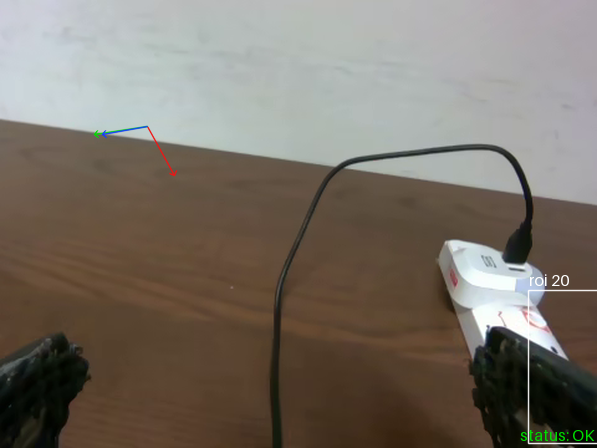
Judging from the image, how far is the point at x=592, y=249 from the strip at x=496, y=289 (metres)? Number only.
0.213

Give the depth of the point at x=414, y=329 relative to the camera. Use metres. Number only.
0.332

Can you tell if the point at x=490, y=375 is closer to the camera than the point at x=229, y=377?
Yes

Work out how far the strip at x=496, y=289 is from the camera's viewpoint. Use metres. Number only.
0.332

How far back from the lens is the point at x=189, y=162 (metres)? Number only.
0.565

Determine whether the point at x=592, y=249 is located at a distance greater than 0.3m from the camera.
Yes

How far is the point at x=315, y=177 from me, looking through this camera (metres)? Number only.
0.556

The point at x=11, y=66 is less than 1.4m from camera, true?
Yes

